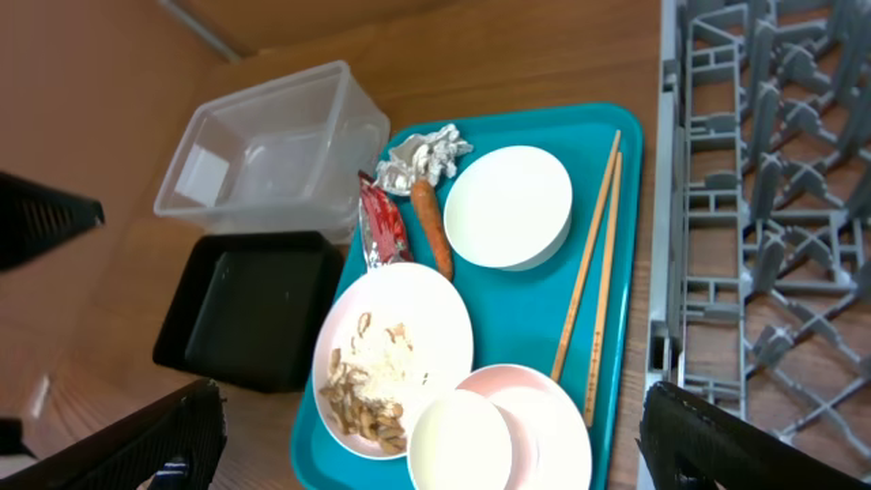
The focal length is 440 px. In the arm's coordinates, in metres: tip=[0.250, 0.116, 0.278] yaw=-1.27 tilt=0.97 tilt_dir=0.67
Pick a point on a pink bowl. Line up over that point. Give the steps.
Pink bowl: at (551, 460)
Spot straight below the gripper: (612, 441)
Offset right in the picture ≈ -0.037 m
Offset up in the picture ≈ -0.012 m
Picture right, in the arm's axes = (cos(yaw), sin(yaw)) = (cos(-1.27), sin(-1.27)) = (0.296, -0.955)
Picture up, in the arm's axes = (-sin(yaw), cos(yaw)) = (0.955, 0.296)
Move = offset right × picture right + offset up × picture up = -0.037 × (0.296, -0.955) + (-0.012) × (0.955, 0.296) = (-0.022, 0.032) m
New position = tip + move = (0.250, 0.116) + (-0.022, 0.032) = (0.228, 0.148) m
Distance to move = √((-0.022)² + 0.032²) = 0.039 m
Lined up already (within 0.02 m)? 0.039 ≥ 0.02, so no
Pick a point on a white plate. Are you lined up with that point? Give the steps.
White plate: at (403, 291)
Spot straight below the gripper: (612, 441)
Offset right in the picture ≈ -0.184 m
Offset up in the picture ≈ 0.144 m
Picture right, in the arm's axes = (cos(yaw), sin(yaw)) = (cos(-1.27), sin(-1.27)) = (0.296, -0.955)
Picture up, in the arm's axes = (-sin(yaw), cos(yaw)) = (0.955, 0.296)
Move = offset right × picture right + offset up × picture up = -0.184 × (0.296, -0.955) + 0.144 × (0.955, 0.296) = (0.083, 0.218) m
New position = tip + move = (0.250, 0.116) + (0.083, 0.218) = (0.333, 0.334) m
Distance to move = √(0.083² + 0.218²) = 0.233 m
Lined up (within 0.02 m)? 0.233 ≥ 0.02, so no
